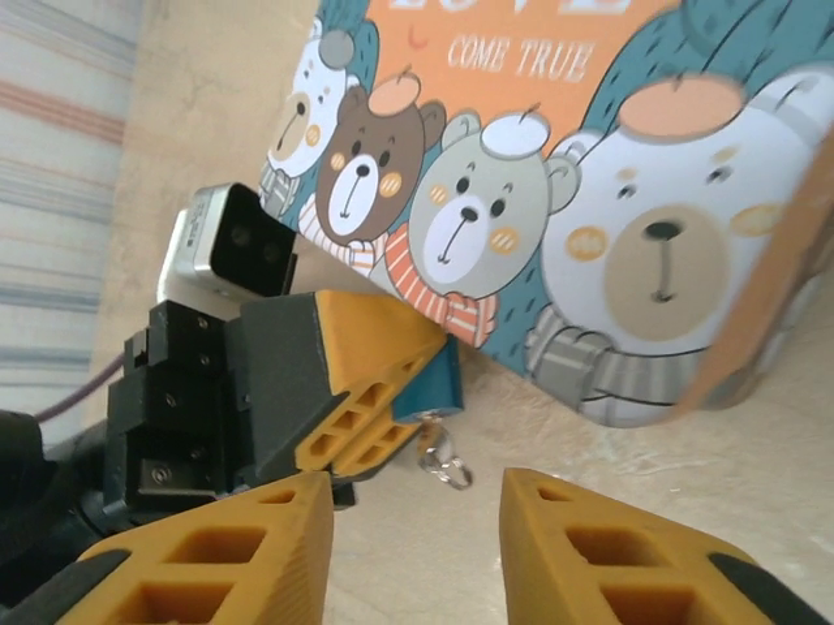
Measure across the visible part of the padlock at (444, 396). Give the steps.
Real span ≈ 1.7 cm
Edges: (419, 374), (460, 410)
Span in pixels = √((460 − 419)² + (410 − 374)²) = 55 px
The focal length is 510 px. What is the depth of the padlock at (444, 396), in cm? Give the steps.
Depth = focal length × real span / span in pixels = 510 × 1.7 / 55 = 15.8 cm
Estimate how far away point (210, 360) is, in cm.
17.0
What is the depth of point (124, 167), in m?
0.588
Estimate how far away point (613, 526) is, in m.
0.072
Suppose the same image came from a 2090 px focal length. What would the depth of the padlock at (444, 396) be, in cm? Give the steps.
Depth = focal length × real span / span in pixels = 2090 × 1.7 / 55 = 64.6 cm
